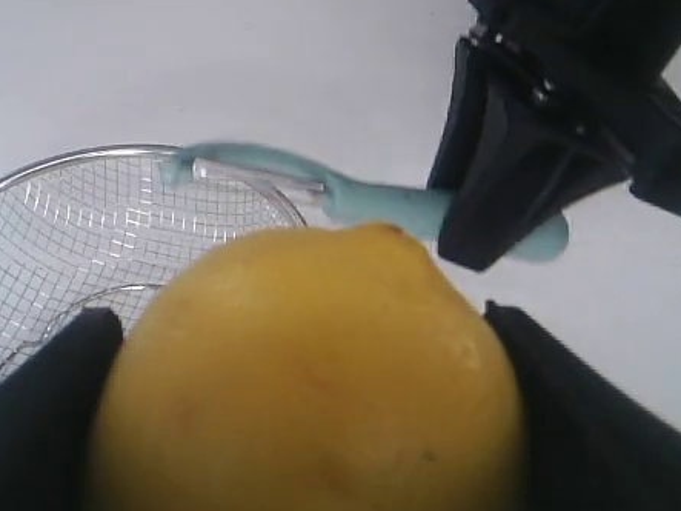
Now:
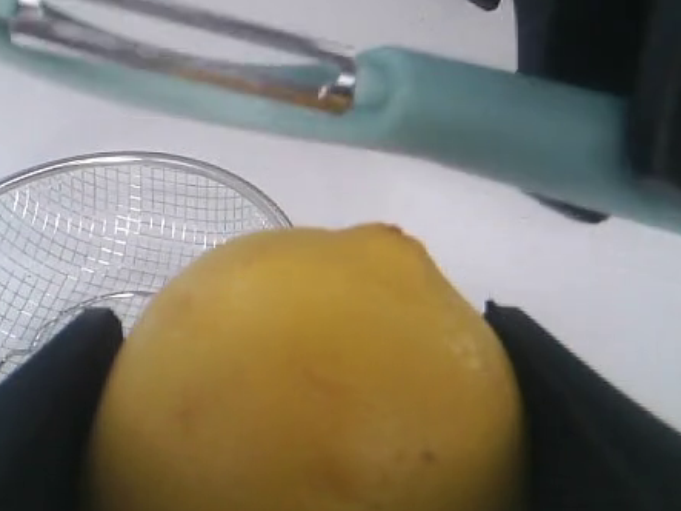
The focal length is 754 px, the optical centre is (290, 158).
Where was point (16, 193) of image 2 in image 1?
[27, 185]
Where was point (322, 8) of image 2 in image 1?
[331, 2]
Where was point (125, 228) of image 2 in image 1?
[135, 221]
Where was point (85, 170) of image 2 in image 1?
[96, 162]
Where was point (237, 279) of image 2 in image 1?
moved
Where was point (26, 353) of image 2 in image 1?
[37, 344]
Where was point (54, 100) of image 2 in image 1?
[64, 94]
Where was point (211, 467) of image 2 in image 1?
moved
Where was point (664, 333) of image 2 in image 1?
[676, 328]
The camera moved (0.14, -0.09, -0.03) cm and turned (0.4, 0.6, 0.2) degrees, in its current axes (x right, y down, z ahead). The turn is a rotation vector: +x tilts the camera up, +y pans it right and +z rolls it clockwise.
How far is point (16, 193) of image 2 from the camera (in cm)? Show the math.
In image 1: (27, 185)
Lens distortion: small
With the camera's turn undone = (27, 185) rotated by (-0.4, -0.6, -0.2) degrees = (18, 191)
Disparity in x = 18 - 16 = 2 px, too small to triangulate
Depth ≈ 35.6 cm
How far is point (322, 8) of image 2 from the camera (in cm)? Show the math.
In image 1: (331, 2)
Lens distortion: small
With the camera's turn undone = (331, 2) rotated by (-0.4, -0.6, -0.2) degrees = (322, 7)
Disparity in y = 7 - 8 = -1 px, too small to triangulate
Depth ≈ 62.7 cm
